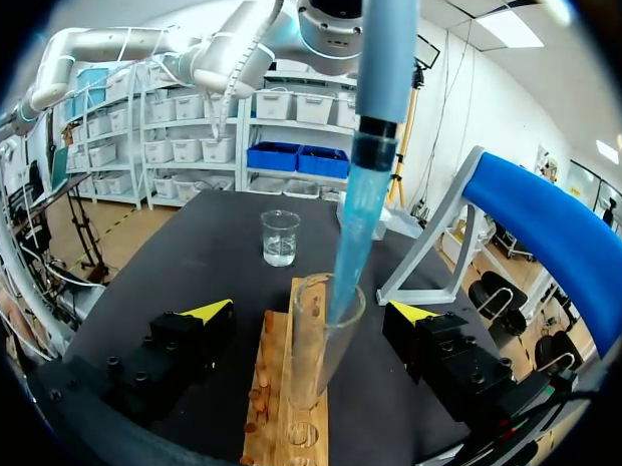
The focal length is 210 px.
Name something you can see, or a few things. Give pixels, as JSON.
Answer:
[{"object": "blue plastic pipette", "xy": [386, 65]}, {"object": "clear glass test tube", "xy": [316, 361]}]

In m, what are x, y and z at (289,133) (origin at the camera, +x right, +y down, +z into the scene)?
(-0.227, -1.039, 2.041)

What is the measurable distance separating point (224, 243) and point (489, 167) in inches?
18.24

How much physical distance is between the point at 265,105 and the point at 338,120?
1.904ft

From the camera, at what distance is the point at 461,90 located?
5.341 feet

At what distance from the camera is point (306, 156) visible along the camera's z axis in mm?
1574

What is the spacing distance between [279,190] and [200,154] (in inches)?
34.73

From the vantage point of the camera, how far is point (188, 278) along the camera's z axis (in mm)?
309

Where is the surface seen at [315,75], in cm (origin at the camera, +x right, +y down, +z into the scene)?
(3.4, -120.2, 129.3)

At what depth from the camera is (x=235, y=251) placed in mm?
393

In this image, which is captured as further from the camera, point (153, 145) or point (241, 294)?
point (153, 145)

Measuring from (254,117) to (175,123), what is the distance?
0.769 meters

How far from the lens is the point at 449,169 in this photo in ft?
7.169

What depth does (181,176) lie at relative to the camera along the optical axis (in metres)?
1.900

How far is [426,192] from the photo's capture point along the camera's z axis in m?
2.288

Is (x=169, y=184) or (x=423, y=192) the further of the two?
(x=423, y=192)

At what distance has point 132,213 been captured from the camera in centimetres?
177.8
